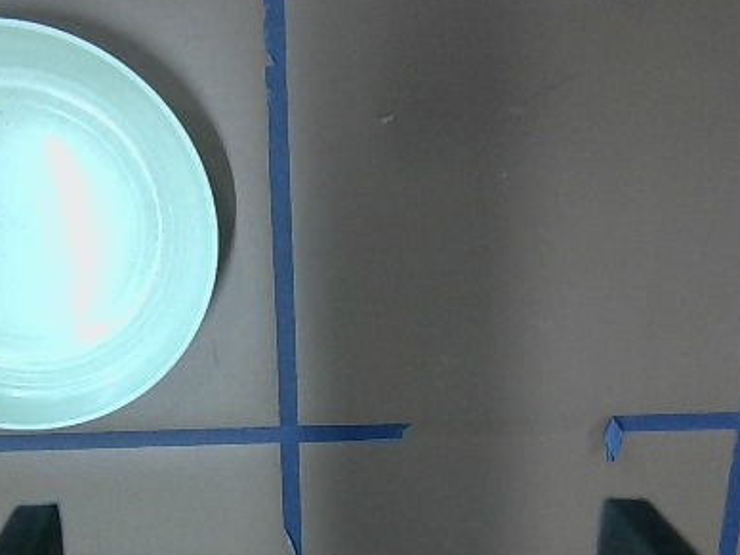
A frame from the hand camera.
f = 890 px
> What left/right and up/down correction puts the plate near x=6, y=212 dead ahead of the jaws? No need to be exact.
Left: 144 millimetres and up: 26 millimetres
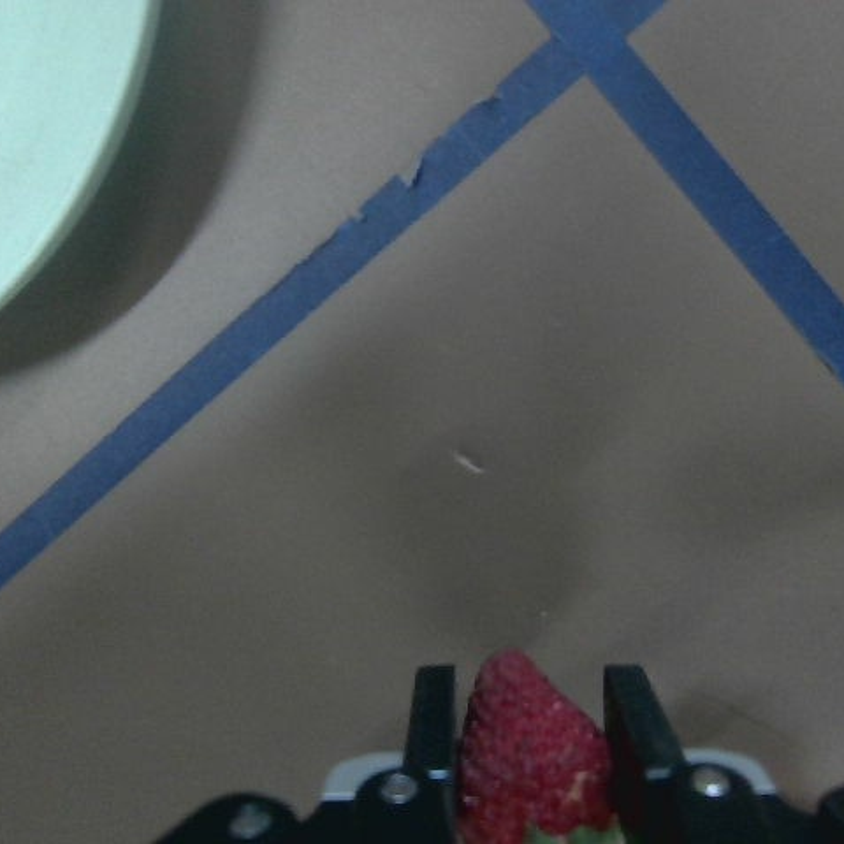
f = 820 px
> What left/right and up/down correction puts the pale green plate near x=18, y=87 dead ahead of the jaws? No need to be exact.
Left: 104 millimetres and up: 125 millimetres
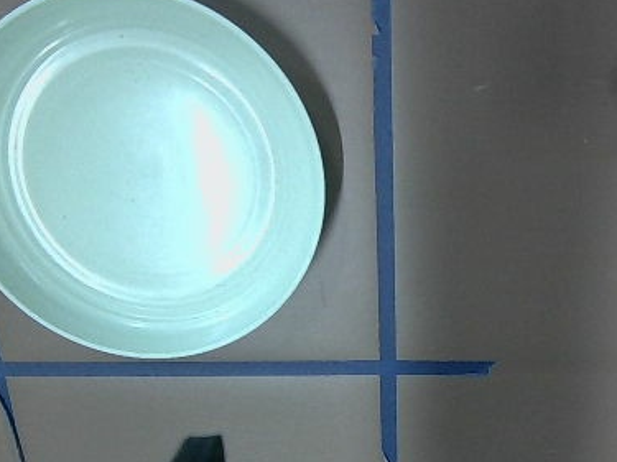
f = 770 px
> What left/right and up/down correction puts the plate near x=135, y=173 dead ahead of the jaws? No need to be exact.
Left: 160 millimetres and up: 34 millimetres
